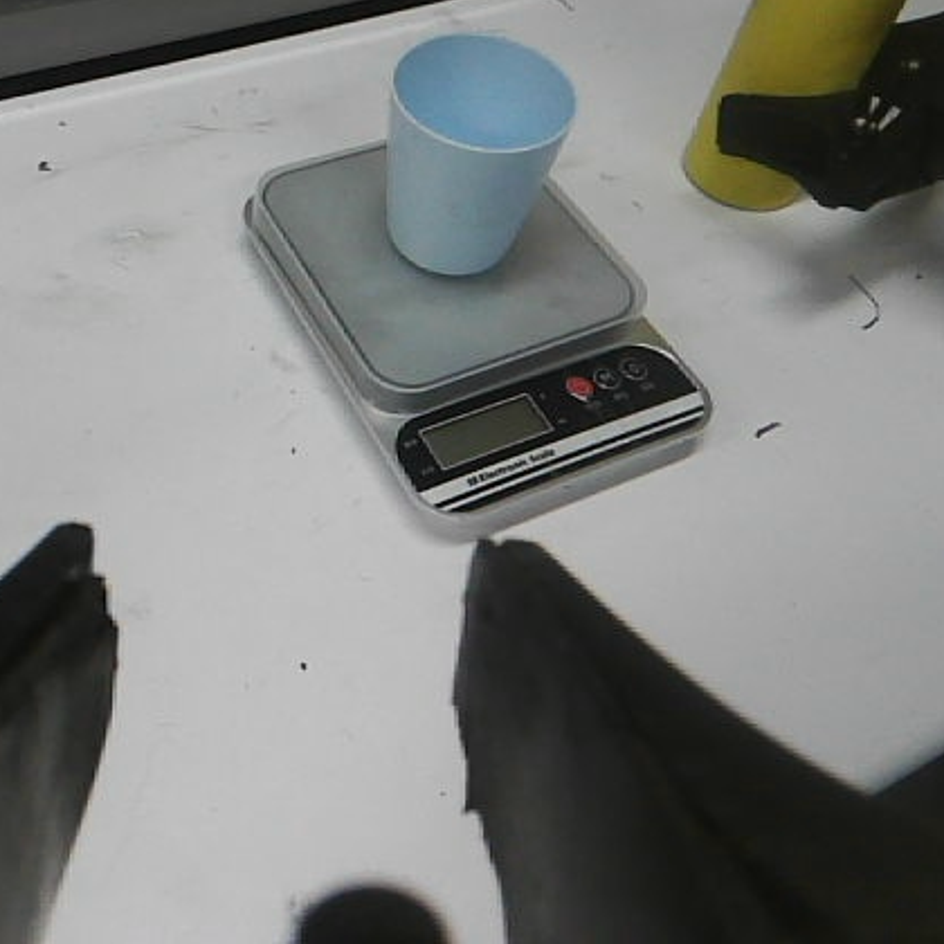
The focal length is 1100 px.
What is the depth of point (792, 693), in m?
0.414
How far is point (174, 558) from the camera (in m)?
0.431
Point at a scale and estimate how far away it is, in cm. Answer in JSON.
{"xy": [515, 387], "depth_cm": 47.0}
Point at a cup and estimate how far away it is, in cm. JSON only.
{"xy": [484, 106], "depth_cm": 47.4}
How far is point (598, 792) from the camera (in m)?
0.085
